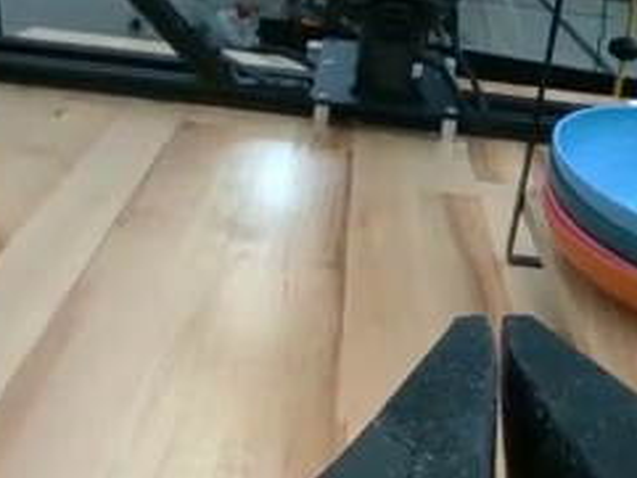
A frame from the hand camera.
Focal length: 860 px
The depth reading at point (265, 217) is 543 millimeters.
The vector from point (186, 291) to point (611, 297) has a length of 215 millimeters.
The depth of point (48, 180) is 565 millimeters.
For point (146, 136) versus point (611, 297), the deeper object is point (146, 136).
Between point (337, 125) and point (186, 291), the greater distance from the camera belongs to point (337, 125).
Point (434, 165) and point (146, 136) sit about 217 millimeters from each other.
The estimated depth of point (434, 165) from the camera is 655 millimeters.
